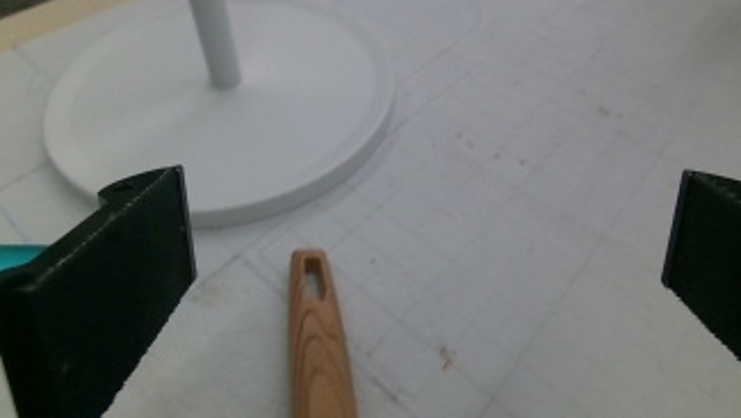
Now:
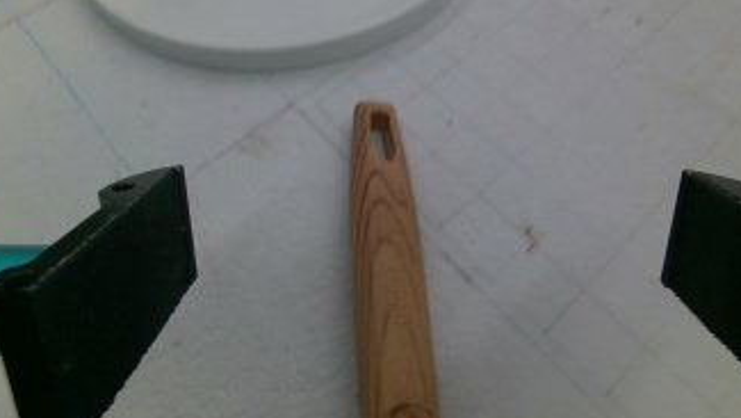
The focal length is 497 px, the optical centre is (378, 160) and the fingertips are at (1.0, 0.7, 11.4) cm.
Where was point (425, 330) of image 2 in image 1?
out of view
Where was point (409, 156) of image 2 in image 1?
[338, 293]
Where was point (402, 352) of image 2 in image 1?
out of view
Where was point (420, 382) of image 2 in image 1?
out of view
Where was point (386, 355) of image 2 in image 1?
out of view
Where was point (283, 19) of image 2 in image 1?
[229, 182]
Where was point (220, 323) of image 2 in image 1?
out of view
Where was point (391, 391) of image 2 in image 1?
out of view
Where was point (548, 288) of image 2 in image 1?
[462, 401]
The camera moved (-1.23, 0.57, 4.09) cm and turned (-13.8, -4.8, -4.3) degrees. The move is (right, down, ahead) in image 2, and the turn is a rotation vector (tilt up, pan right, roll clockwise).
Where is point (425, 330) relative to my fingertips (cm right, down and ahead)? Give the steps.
Same point in image 1: out of view, so can't triangulate
Estimated depth ~ 14.2 cm
Right of the camera = (x - centre x) * depth / focal length = (425 - 378) * 14.2 / 497 = 1.3 cm
Down from the camera = (y - centre y) * depth / focal length = (330 - 160) * 14.2 / 497 = 4.9 cm
Offset = (right, down, depth) - fingertips = (1.3, 4.9, 14.2) - (1.0, 0.7, 11.4) = (0.3, 4.2, 2.8) cm
Would the fingertips close on that exact spot? no
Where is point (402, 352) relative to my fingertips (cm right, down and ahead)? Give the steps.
Same point in image 1: out of view, so can't triangulate
Estimated depth ~ 13.6 cm
Right of the camera = (x - centre x) * depth / focal length = (402 - 378) * 13.6 / 497 = 0.7 cm
Down from the camera = (y - centre y) * depth / focal length = (352 - 160) * 13.6 / 497 = 5.3 cm
Offset = (right, down, depth) - fingertips = (0.7, 5.3, 13.6) - (1.0, 0.7, 11.4) = (-0.3, 4.6, 2.2) cm
Would the fingertips close on that exact spot? no
